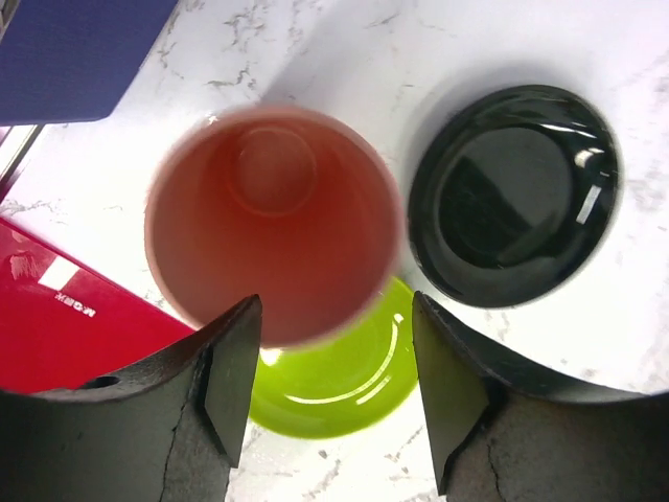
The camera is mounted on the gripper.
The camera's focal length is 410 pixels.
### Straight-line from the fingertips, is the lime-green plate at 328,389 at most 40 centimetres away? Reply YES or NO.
YES

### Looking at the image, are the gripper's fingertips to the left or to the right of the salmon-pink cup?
right

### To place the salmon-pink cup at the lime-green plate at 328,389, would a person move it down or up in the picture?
down

